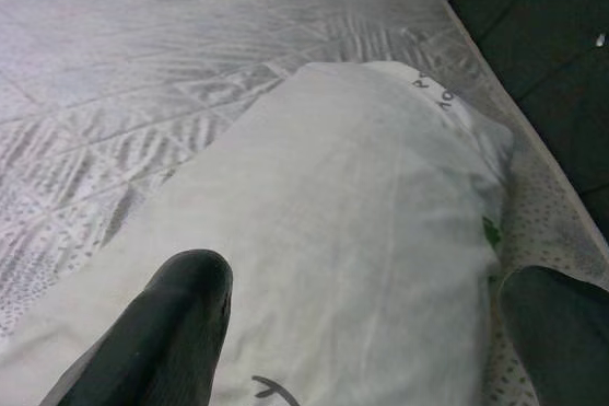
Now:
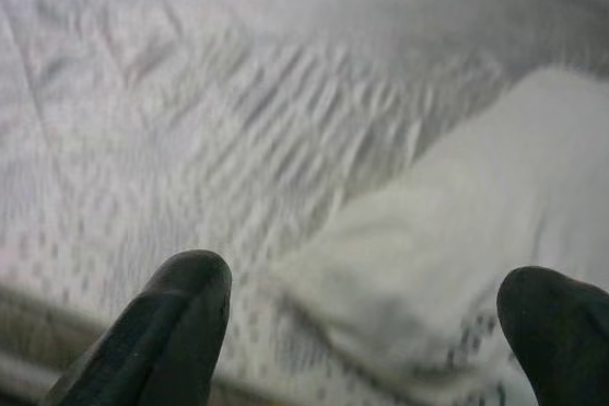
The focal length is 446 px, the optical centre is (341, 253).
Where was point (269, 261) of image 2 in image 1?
out of view
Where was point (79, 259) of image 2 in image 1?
out of view
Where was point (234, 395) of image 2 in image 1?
out of view
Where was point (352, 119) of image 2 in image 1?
[105, 183]
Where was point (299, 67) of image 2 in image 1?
[35, 142]
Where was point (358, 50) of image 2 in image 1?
[114, 102]
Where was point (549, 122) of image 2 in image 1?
[275, 131]
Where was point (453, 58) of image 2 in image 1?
[233, 78]
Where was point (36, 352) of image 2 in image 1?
out of view
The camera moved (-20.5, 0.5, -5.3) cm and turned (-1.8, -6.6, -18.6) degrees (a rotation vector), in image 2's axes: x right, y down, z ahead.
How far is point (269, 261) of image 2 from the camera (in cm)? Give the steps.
In image 1: out of view, so can't triangulate
Depth by eye ≈ 46.5 cm
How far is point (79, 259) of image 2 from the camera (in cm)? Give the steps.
In image 1: out of view, so can't triangulate
Depth by eye ≈ 41.0 cm
